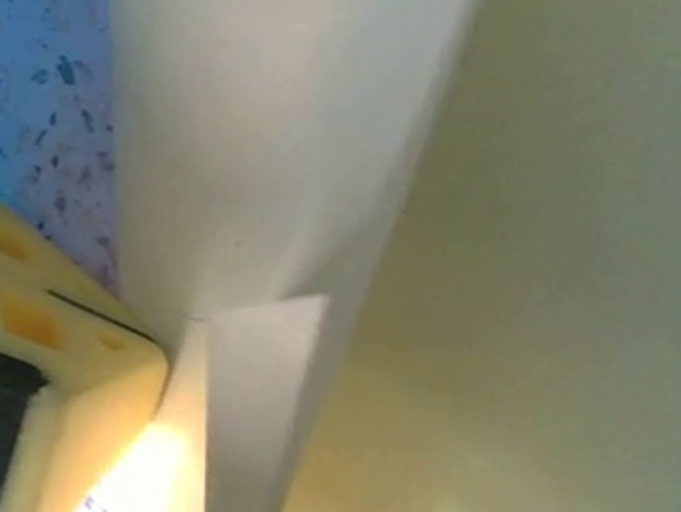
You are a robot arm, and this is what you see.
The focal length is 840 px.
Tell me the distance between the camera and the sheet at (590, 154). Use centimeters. about 10.0 cm
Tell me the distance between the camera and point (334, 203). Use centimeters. about 11.4 cm
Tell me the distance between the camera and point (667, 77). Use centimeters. about 9.6 cm
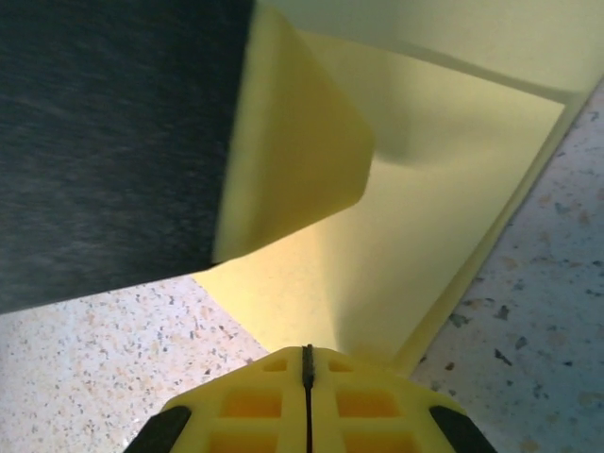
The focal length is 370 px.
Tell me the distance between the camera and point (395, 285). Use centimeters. about 9.7 cm
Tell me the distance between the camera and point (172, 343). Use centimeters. about 15.1 cm
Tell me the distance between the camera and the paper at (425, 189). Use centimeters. about 9.3 cm
